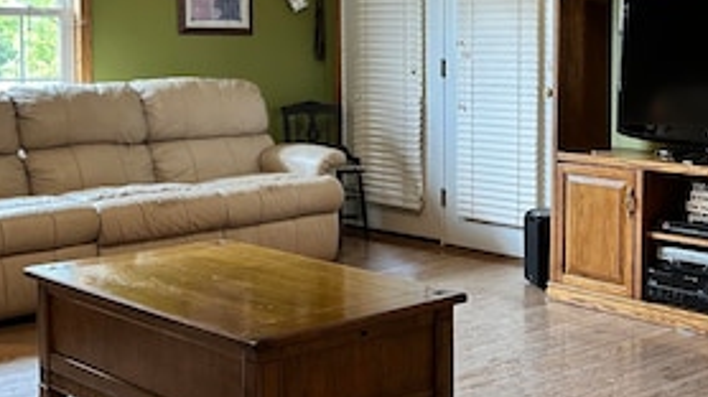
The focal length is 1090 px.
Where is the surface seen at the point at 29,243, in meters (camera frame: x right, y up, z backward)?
(-1.35, -0.18, -4.86)

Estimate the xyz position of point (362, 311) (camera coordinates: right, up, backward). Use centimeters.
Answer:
(3, -31, -303)

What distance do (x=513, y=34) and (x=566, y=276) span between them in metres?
1.46

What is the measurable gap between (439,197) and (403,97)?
662mm

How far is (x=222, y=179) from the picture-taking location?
19.6 feet

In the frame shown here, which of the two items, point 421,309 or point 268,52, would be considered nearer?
point 421,309

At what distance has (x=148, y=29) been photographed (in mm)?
6504

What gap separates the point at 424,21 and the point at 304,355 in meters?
3.86

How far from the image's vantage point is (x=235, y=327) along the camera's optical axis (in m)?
2.92

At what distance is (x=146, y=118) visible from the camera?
19.9 ft

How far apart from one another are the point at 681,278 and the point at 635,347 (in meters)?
0.46

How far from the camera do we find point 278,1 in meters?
7.03

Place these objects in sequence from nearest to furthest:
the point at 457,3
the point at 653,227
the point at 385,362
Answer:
the point at 385,362 < the point at 653,227 < the point at 457,3

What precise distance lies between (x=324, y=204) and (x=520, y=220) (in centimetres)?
107

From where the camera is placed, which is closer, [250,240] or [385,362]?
[385,362]

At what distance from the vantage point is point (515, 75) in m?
5.85

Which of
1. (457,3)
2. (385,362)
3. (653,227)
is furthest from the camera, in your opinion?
(457,3)

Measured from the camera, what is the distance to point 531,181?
5862mm

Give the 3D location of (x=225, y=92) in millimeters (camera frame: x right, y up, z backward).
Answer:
(-719, 604, -6333)

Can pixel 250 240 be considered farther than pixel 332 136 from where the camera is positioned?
No

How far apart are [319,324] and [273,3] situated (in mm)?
4415

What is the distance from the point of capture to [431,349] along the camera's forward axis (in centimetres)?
315

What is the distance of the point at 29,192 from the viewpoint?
556 cm
